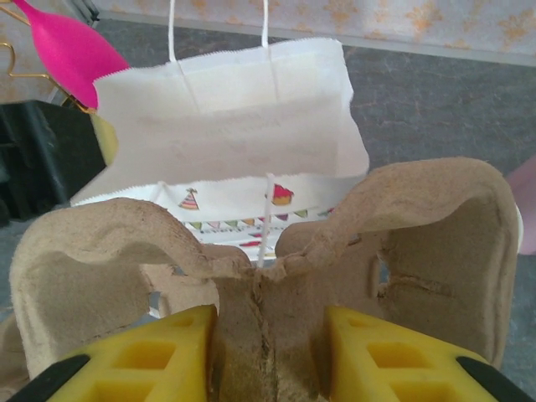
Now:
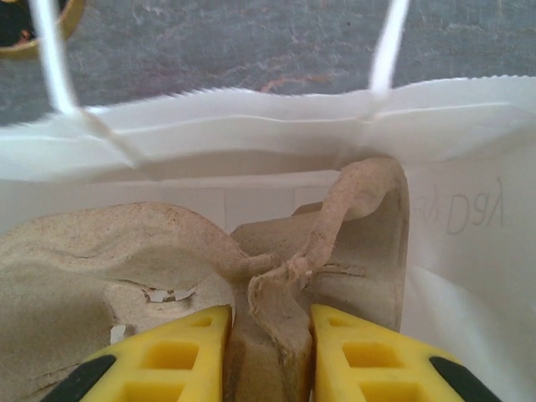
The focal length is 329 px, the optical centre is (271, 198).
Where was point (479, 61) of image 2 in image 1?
[407, 144]
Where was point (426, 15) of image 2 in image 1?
[367, 116]
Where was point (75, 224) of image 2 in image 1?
moved
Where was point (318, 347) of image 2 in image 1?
on the gripper
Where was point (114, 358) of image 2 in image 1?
on the gripper
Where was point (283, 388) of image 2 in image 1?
moved
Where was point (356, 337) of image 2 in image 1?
on the gripper
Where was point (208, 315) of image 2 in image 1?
on the gripper
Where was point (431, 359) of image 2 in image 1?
on the gripper
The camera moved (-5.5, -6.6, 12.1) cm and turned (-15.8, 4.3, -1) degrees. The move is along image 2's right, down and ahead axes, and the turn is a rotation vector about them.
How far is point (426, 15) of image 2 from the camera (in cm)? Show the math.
Same point in image 1: (367, 116)
Lens distortion: small
Corrected for the turn = (367, 116) rotated by (15.8, -4.3, 1) degrees = (352, 14)
Parallax in x = 352 − 426 = -74 px
Pixels from centre = 352 − 271 = 81 px
Depth = (focal length × move right − pixels from centre × move ahead) / parallax = (329 × (-5.5) − 81 × 12.1) / (-74) = (-1809.5 − 980.1) / (-74) = -2789.6 / (-74) = 37.7 cm
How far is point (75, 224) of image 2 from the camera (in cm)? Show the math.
Same point in image 1: it moved, so can't triangulate
Depth ≈ 10.0 cm
